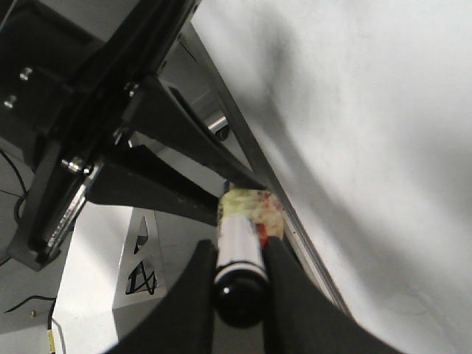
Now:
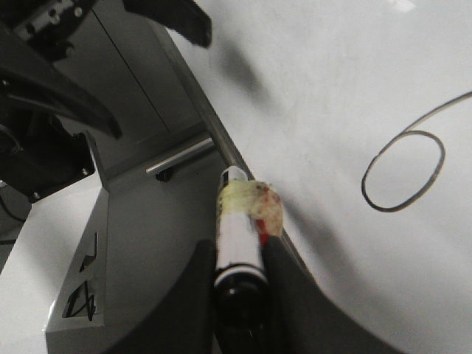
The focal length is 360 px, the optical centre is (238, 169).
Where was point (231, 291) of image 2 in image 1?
moved
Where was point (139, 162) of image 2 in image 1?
hidden
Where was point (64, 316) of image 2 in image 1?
[128, 292]
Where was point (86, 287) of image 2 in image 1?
[142, 267]
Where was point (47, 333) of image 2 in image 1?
[114, 309]
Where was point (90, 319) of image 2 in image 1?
[151, 293]
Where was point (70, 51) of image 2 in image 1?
moved
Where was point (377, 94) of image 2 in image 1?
[396, 84]
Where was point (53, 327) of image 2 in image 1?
[118, 303]
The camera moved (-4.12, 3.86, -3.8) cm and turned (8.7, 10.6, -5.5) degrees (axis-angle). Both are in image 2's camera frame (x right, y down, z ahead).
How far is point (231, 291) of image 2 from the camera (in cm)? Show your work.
In image 1: it moved, so can't triangulate
Estimated depth ≈ 8.7 cm
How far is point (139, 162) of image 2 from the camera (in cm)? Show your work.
In image 1: hidden, so can't triangulate
Estimated depth ≈ 153.0 cm
